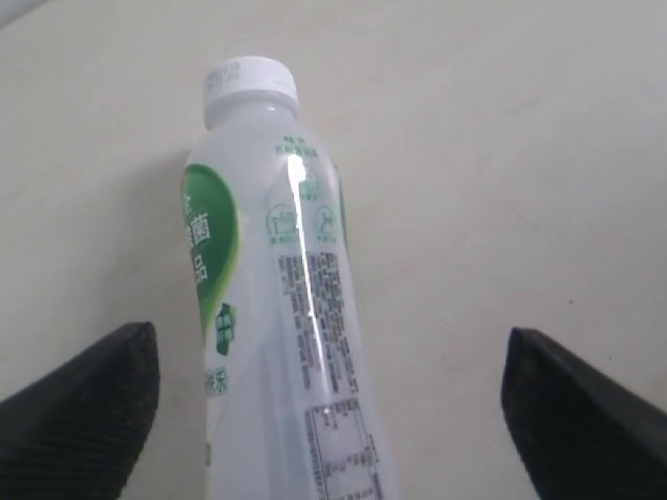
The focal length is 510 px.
### Please tell me the depth of the green-white label near [282, 293] as seen from the camera. [cm] Answer in JSON.
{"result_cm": 17}

### Is the gripper more to the left than the green-white label near [282, 293] is? Answer in JSON.
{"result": false}

